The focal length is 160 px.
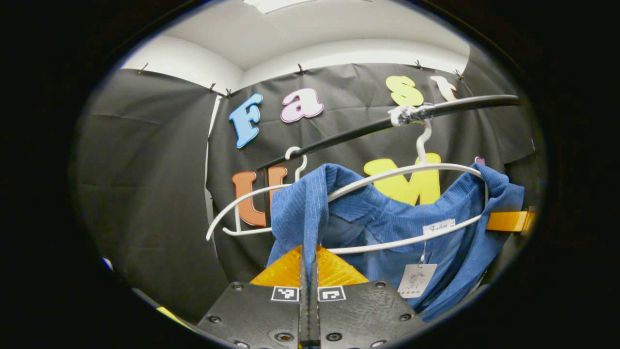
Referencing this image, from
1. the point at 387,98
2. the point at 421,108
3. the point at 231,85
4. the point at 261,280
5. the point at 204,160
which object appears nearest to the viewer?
the point at 261,280

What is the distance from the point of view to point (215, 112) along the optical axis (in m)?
0.781

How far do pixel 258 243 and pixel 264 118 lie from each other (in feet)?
2.239

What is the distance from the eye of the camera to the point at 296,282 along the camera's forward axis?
75 millimetres

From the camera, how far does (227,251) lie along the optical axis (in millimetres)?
666

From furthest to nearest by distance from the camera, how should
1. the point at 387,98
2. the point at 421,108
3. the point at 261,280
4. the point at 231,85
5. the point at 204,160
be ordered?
the point at 231,85 → the point at 204,160 → the point at 387,98 → the point at 421,108 → the point at 261,280

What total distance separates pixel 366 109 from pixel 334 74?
0.999 feet

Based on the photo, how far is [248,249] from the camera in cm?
63.9

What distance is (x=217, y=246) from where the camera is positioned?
681mm

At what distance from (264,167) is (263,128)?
1.259ft

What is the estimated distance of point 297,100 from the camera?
672 mm

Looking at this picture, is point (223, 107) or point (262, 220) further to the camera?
point (223, 107)

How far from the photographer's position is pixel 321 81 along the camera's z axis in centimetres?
65.2

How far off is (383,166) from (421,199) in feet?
0.721

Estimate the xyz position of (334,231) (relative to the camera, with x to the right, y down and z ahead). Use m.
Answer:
(0.029, 0.071, 0.171)

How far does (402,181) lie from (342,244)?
47.1cm

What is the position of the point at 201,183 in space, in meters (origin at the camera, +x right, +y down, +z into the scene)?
(-0.563, 0.030, 0.661)

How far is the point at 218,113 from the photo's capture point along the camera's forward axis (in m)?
0.779

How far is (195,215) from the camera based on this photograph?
1.959 feet

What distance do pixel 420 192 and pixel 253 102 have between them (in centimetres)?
94.5

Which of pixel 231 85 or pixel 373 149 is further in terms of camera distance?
pixel 231 85

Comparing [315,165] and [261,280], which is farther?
[315,165]

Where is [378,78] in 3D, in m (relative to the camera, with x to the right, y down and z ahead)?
(0.348, -0.579, 0.574)
